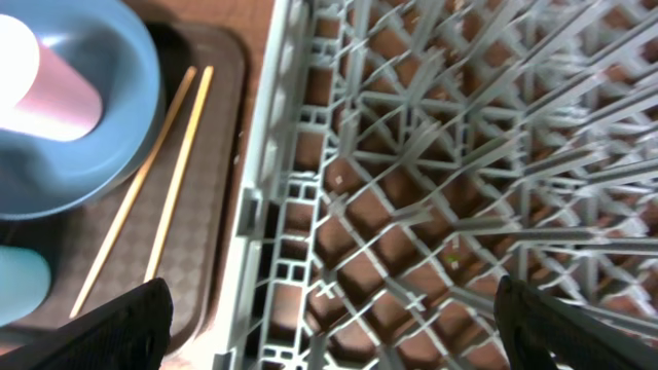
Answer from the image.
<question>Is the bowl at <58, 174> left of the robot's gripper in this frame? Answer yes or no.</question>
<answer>Yes</answer>
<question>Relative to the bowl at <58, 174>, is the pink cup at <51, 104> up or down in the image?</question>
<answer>up</answer>
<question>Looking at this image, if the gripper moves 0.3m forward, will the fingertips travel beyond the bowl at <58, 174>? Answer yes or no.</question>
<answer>Yes</answer>
